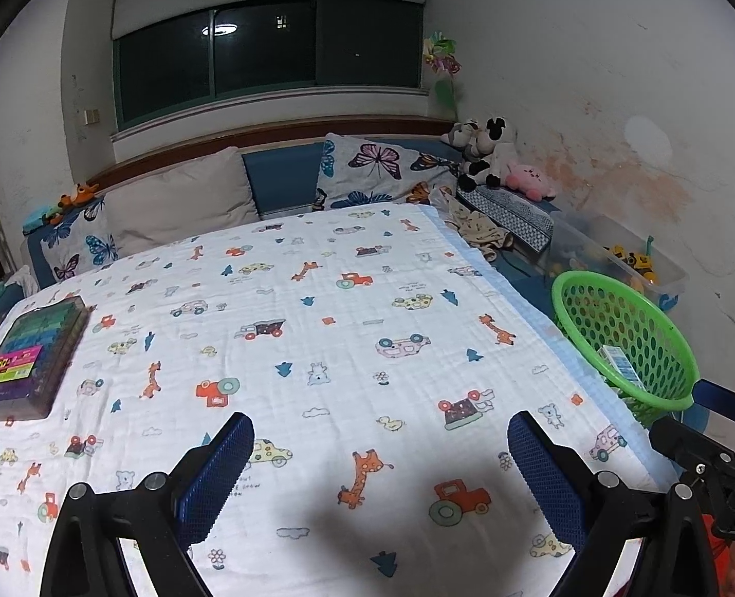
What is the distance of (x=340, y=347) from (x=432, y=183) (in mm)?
1118

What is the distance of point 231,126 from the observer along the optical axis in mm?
1567

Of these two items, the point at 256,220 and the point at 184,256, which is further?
the point at 256,220

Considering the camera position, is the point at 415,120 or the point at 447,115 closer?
the point at 415,120

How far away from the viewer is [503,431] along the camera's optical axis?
224mm

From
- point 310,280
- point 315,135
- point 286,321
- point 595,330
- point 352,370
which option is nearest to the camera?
point 352,370

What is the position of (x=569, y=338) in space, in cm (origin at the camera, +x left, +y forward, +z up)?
(-22.8, 30.5, -4.2)

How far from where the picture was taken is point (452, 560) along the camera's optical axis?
0.144m

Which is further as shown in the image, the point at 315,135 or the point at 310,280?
the point at 315,135

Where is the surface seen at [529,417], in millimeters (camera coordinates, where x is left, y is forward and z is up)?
(-56, 94, -40)

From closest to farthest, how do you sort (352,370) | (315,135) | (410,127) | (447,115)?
(352,370), (315,135), (410,127), (447,115)

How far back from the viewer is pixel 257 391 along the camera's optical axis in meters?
0.260

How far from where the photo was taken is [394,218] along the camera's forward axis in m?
0.583

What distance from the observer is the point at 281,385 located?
0.874ft

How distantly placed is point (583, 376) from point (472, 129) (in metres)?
1.368

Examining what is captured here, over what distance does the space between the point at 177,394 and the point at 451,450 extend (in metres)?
0.250

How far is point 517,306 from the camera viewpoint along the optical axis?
13.98 inches

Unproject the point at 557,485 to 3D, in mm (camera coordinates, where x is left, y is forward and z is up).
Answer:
(-52, 64, -50)

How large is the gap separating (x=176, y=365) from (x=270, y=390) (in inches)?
4.63

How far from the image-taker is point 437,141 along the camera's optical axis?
1359 mm

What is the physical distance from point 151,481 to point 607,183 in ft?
4.219

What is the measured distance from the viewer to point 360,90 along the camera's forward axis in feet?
5.580

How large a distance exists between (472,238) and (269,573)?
3.750 ft
